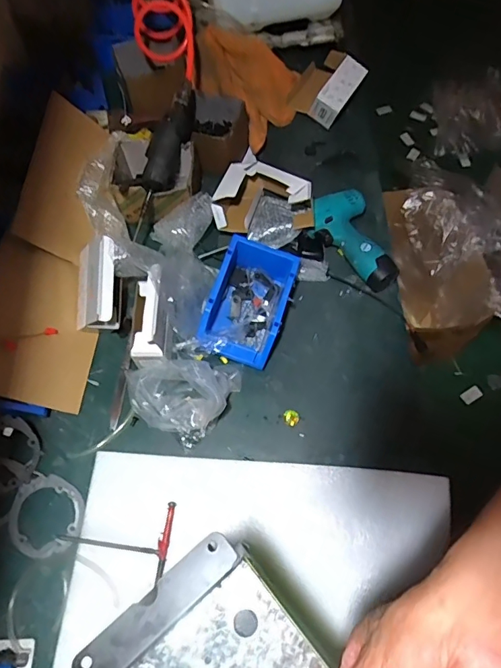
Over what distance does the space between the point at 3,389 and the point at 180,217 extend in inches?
14.94

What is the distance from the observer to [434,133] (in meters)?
1.811

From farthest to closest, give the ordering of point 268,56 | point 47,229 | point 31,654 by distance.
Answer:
point 268,56
point 47,229
point 31,654

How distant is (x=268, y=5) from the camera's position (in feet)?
2.917

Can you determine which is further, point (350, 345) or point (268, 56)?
point (268, 56)

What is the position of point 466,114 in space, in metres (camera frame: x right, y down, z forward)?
(0.806, -0.818, 1.712)

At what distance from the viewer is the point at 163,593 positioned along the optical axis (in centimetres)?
33.8

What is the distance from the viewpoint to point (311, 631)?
55.4 cm

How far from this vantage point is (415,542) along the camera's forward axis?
581 millimetres

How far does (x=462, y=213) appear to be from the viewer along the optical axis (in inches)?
50.01

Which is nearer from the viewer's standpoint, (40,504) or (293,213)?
(40,504)

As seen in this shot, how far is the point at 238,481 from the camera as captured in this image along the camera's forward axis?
0.641 m

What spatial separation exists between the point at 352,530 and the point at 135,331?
1.363 ft

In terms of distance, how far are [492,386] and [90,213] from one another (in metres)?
1.279

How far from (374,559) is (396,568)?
0.028 m

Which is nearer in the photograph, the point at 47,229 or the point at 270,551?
the point at 270,551

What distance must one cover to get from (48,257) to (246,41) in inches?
21.88

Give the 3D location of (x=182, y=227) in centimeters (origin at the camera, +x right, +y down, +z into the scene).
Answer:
(-11.7, -18.2, 78.5)

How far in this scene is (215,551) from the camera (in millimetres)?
348

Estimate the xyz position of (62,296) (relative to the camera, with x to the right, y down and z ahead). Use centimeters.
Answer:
(-29.8, -5.9, 72.8)

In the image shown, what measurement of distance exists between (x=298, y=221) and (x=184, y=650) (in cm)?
61.7

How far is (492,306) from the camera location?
1165 millimetres

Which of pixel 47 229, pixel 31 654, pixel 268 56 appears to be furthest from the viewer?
pixel 268 56
